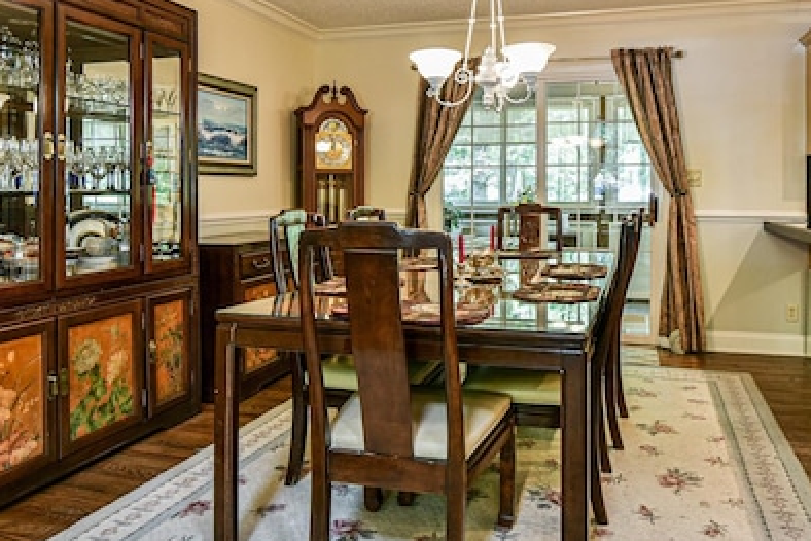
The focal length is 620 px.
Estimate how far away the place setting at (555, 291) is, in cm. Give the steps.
Edge pixels: (512, 292), (598, 293)
Real size ≈ 30.5 cm
Size in the image = √((598 − 512)² + (293 − 292)²) = 86 px
Distance from the camera = focal length × real size / size in the image = 620 × 30.5 / 86 = 219.9 cm
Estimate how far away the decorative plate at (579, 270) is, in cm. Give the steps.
Edge pixels: (542, 271), (607, 271)
Real size ≈ 29.3 cm
Size in the image = 607 − 542 = 65 px
Distance from the camera = focal length × real size / size in the image = 620 × 29.3 / 65 = 279.5 cm
